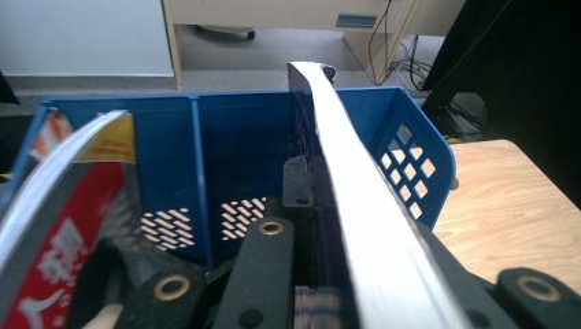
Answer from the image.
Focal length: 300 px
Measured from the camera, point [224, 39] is one hundred eighty-six centimetres away.
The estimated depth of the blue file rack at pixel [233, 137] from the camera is twenty-three centimetres.
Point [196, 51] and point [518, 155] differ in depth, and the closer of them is point [518, 155].
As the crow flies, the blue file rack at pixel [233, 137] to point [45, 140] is twelve centimetres.
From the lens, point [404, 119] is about twenty-four centimetres away.
